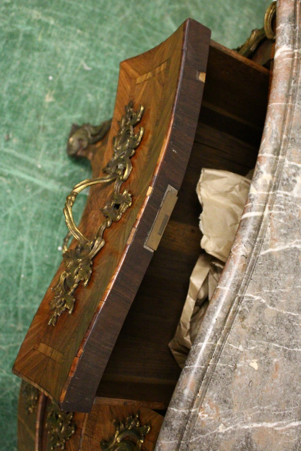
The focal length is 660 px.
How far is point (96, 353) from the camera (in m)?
0.63
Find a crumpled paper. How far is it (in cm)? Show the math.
Pixel: (215, 246)
Opposite edges: (180, 366), (230, 173)
Span in the image = √((230 − 180)² + (366 − 173)²) = 199 px
Physical span ≈ 25.4 cm
Distance = focal length × physical span ÷ span in the image = 660 × 25.4 ÷ 199 = 84.2 cm
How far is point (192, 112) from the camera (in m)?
0.67
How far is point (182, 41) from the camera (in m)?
0.68
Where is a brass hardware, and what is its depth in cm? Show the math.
Pixel: (110, 213)
Opposite edges: (54, 325), (140, 105)
Span in the image = √((140 − 54)² + (325 − 105)²) = 236 px
Physical span ≈ 25.5 cm
Distance = focal length × physical span ÷ span in the image = 660 × 25.5 ÷ 236 = 71.3 cm
